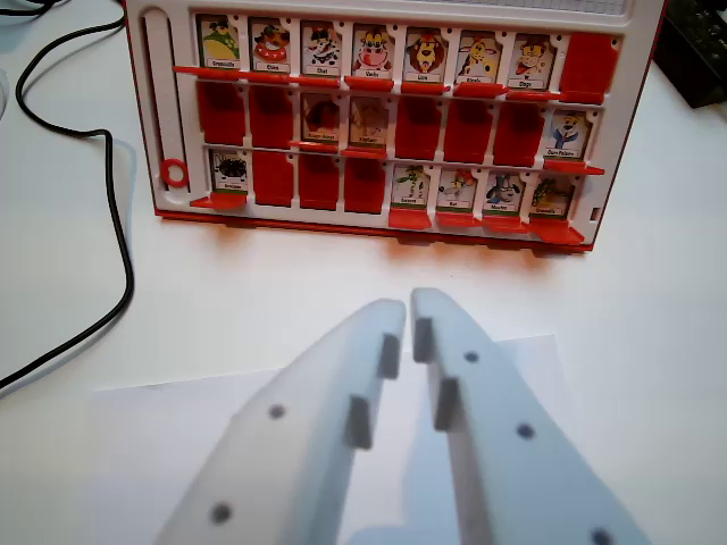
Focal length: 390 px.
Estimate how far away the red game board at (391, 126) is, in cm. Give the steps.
Actual size: about 30.7 cm
Endpoints: (142, 126), (629, 126)
Size in the image = 629 - 142 = 487 px
Depth = focal length * actual size / size in the image = 390 * 30.7 / 487 = 24.6 cm
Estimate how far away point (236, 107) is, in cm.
25.1
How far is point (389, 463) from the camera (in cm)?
22.7
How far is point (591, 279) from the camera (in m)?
0.28
